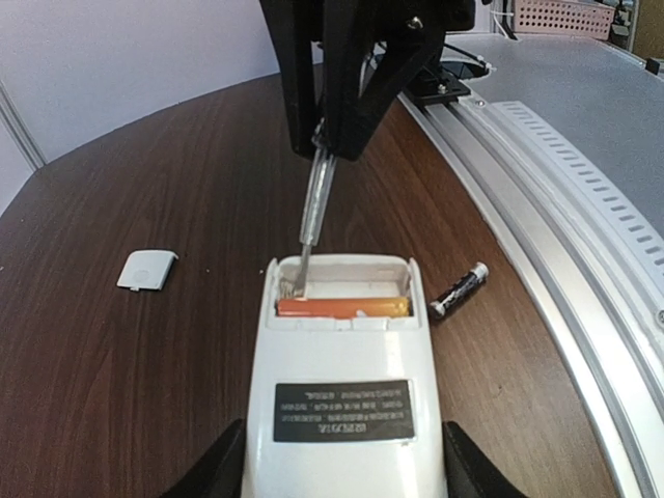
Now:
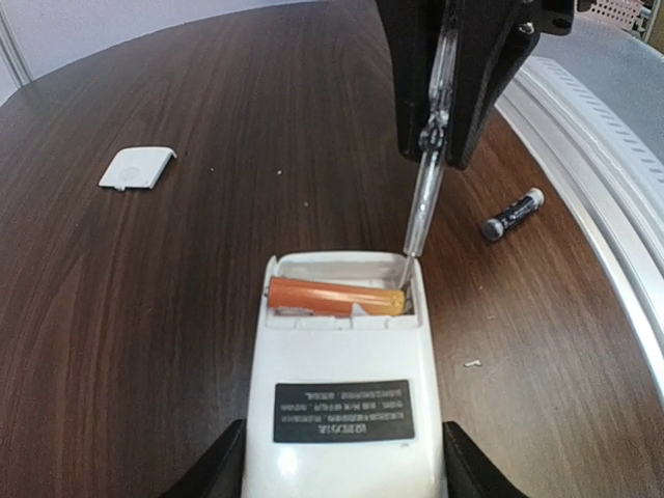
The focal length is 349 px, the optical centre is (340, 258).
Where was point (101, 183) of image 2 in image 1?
[118, 283]
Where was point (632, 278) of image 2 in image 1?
[578, 333]
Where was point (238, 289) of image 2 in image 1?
[232, 377]
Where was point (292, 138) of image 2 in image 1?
[271, 235]
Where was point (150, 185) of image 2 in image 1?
[159, 287]
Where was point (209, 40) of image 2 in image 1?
[200, 125]
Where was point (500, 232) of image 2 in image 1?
[442, 312]
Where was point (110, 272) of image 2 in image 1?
[135, 363]
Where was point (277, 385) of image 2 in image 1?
moved
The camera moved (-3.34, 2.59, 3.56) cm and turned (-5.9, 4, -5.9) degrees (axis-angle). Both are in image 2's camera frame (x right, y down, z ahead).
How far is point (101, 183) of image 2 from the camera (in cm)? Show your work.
Same point in image 1: (118, 283)
Lens distortion: too large to triangulate
Estimated depth ≈ 18.9 cm
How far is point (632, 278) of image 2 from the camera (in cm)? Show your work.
Same point in image 1: (578, 333)
Lens distortion: too large to triangulate
Estimated depth ≈ 13.4 cm
